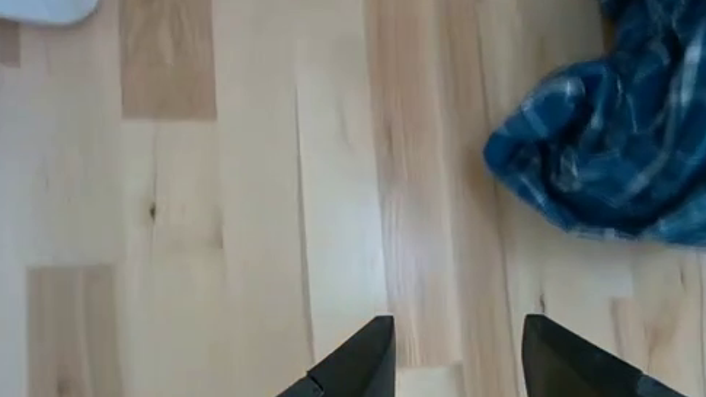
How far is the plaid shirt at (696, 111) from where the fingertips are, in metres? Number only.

0.181

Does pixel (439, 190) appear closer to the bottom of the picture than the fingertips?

no

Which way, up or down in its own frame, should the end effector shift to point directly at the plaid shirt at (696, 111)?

up

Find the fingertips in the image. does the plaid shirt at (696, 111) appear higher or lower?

higher

